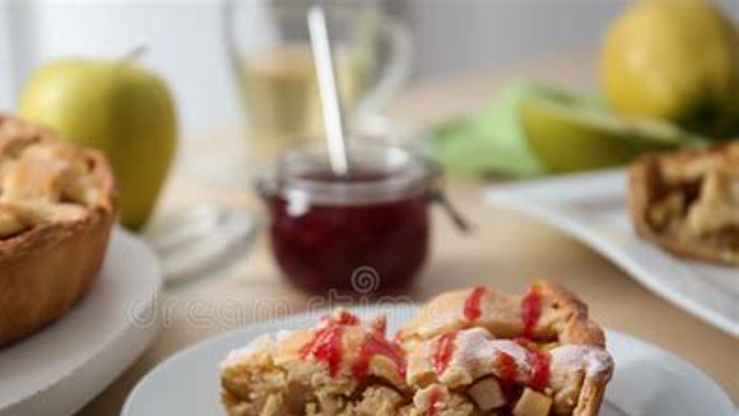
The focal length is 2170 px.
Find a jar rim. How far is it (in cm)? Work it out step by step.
Pixel: (367, 160)
Edges: (259, 180), (440, 171)
Span in pixels = sqrt((440 - 259)**2 + (180 - 171)**2) = 181 px
Actual span ~ 8.0 cm
Depth = focal length * actual span / span in pixels = 2170 * 8.0 / 181 = 95.9 cm
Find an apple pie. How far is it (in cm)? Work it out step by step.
Pixel: (434, 386)
Edges: (225, 394), (610, 375)
Span in pixels = sqrt((610 - 225)**2 + (394 - 375)**2) = 385 px
Actual span ~ 13.4 cm
Depth = focal length * actual span / span in pixels = 2170 * 13.4 / 385 = 75.5 cm
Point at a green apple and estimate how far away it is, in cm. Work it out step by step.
Pixel: (592, 133)
Edges: (522, 126), (698, 141)
Span in pixels = sqrt((698 - 522)**2 + (141 - 126)**2) = 177 px
Actual span ~ 8.8 cm
Depth = focal length * actual span / span in pixels = 2170 * 8.8 / 177 = 107.9 cm
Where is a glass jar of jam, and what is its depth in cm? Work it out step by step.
Pixel: (350, 216)
Edges: (272, 225), (438, 195)
Span in pixels = sqrt((438 - 272)**2 + (225 - 195)**2) = 169 px
Actual span ~ 7.3 cm
Depth = focal length * actual span / span in pixels = 2170 * 7.3 / 169 = 93.7 cm
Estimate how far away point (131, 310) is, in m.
0.842
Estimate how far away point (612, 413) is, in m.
0.779
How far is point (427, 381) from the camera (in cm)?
74.6
